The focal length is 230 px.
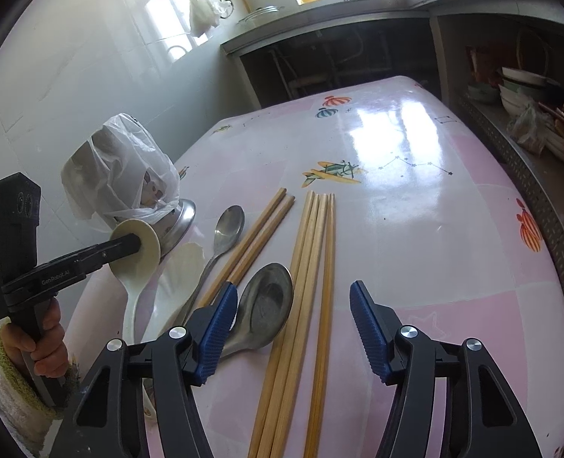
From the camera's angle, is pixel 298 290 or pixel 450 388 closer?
pixel 450 388

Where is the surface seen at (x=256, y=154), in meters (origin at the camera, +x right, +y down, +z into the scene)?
(-0.041, -0.116, 0.346)

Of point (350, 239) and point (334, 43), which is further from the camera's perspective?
point (334, 43)

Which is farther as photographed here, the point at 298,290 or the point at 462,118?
the point at 462,118

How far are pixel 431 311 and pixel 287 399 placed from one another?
3.80 inches

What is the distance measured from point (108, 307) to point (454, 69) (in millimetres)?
1127

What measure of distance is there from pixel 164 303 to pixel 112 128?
7.23 inches

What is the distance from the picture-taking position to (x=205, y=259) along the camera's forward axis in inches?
8.60

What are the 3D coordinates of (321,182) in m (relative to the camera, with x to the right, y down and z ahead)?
(0.040, -0.048, 0.232)

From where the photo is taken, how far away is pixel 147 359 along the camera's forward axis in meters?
0.062

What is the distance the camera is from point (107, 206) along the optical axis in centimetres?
18.6

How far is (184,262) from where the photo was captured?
0.212 m

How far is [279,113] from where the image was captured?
473 millimetres

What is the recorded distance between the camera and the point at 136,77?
22.31 inches

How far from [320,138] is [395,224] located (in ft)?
0.637

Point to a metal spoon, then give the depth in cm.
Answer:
[269,307], 12.9 cm

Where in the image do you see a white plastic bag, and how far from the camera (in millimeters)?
[127,171], 193 millimeters

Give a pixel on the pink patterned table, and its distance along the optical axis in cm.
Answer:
(422, 208), 15.9 cm

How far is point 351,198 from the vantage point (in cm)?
19.9

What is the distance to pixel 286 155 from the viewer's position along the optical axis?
0.306 meters
